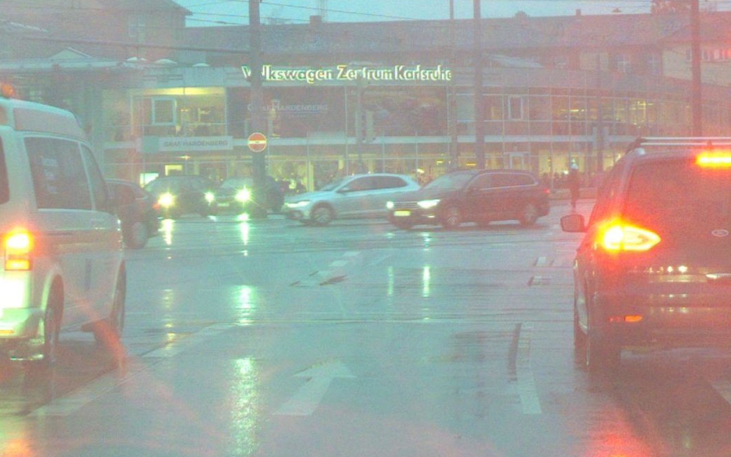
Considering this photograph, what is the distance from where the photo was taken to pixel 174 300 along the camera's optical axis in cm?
1778

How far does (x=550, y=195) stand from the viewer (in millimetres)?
17570

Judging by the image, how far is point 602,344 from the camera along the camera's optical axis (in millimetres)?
17510

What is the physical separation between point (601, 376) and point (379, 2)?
59499 mm

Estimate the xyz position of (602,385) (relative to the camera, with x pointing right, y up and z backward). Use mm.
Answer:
(1739, -1142, -17604)

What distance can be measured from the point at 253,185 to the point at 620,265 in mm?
59441

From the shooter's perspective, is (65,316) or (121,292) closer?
(65,316)

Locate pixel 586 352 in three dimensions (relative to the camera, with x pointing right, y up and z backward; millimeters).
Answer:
(1613, -901, -17488)

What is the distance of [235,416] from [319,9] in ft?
194

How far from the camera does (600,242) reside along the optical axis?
690 inches

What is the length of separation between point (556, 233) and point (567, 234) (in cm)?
10

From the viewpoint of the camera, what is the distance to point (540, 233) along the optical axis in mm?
17565

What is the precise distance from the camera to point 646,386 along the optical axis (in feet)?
57.2

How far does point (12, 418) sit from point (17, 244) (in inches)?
50.3

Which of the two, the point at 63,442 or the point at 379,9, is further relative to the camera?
the point at 379,9

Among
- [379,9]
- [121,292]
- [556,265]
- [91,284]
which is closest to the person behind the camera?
[556,265]

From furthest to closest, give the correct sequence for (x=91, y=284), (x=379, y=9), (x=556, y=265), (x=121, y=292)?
1. (x=379, y=9)
2. (x=121, y=292)
3. (x=91, y=284)
4. (x=556, y=265)

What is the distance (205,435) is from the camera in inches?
696

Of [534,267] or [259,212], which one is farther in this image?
[259,212]

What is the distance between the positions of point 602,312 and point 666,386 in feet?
2.30

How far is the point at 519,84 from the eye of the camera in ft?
57.8

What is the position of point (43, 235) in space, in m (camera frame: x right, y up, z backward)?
(-2.38, -0.05, -17.70)

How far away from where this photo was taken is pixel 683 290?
17.4 metres
